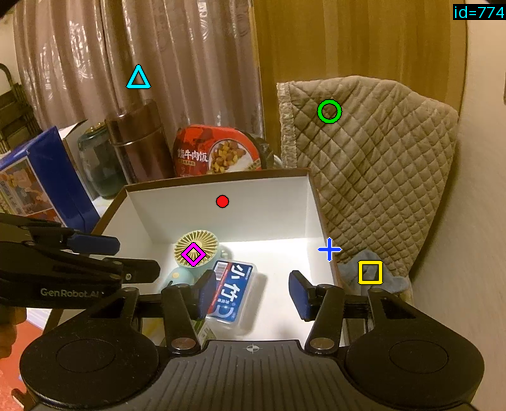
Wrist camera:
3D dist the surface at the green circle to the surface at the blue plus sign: 310 millimetres
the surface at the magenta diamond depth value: 296 millimetres
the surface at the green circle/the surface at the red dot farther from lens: the surface at the green circle
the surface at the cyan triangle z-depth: 1051 millimetres
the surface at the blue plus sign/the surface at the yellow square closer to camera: the surface at the blue plus sign
